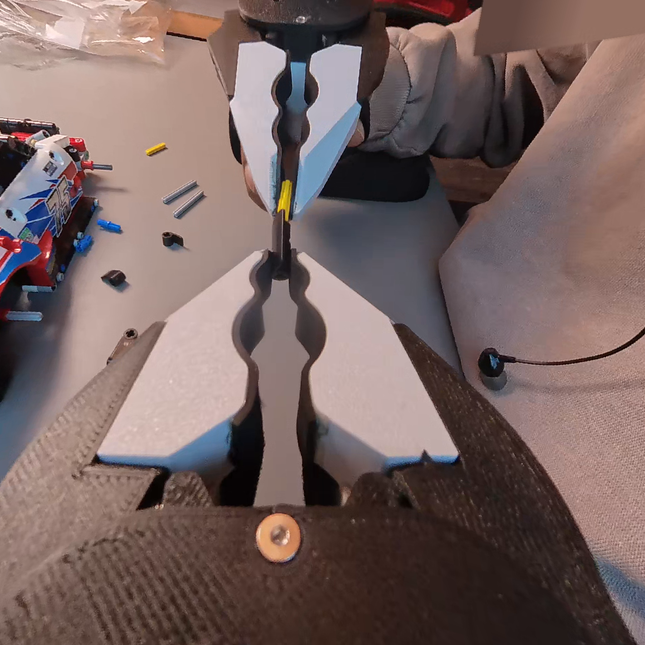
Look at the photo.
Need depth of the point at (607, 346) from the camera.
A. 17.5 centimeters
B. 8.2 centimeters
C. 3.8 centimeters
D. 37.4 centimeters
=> A. 17.5 centimeters
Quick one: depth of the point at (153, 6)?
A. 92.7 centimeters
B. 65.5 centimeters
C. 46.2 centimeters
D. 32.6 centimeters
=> C. 46.2 centimeters
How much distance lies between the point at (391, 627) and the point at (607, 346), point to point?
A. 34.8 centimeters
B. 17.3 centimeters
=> B. 17.3 centimeters
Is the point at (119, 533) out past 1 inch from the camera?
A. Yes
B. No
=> A. Yes
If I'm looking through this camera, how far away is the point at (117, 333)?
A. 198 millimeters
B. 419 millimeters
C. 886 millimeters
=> A. 198 millimeters
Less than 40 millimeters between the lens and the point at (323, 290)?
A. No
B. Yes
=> A. No
